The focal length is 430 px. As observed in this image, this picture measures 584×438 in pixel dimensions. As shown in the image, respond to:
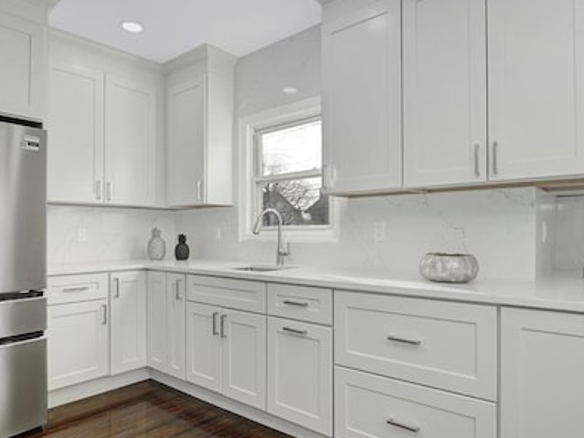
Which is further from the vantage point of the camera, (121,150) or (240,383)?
(121,150)

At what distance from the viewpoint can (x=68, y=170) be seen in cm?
322

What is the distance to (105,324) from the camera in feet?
9.96

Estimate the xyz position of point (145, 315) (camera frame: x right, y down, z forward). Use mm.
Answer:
(-1112, 741, 3275)

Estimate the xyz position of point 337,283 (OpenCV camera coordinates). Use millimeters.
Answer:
(228, 320, 2110)

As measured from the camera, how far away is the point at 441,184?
2.14m

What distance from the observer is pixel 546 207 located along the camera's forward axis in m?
2.35

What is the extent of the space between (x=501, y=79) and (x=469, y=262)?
0.85m

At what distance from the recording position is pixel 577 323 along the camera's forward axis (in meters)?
1.46

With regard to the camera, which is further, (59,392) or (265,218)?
(265,218)

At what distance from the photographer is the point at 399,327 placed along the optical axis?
191 cm

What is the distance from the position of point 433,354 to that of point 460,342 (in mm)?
134

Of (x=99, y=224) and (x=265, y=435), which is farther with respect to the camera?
(x=99, y=224)

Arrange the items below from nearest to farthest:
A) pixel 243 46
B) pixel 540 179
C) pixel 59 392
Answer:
pixel 540 179, pixel 59 392, pixel 243 46

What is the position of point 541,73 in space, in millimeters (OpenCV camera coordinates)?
(1080, -627, 1843)

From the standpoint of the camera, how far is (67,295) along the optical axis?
2.85 metres

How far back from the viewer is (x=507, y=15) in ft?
6.33

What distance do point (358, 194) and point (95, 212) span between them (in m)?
2.29

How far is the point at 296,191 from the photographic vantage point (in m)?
3.33

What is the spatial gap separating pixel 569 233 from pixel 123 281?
2962 mm

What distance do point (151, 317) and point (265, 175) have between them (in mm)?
1415

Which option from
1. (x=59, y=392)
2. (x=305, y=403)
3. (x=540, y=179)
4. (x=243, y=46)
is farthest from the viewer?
(x=243, y=46)

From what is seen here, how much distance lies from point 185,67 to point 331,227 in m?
1.89
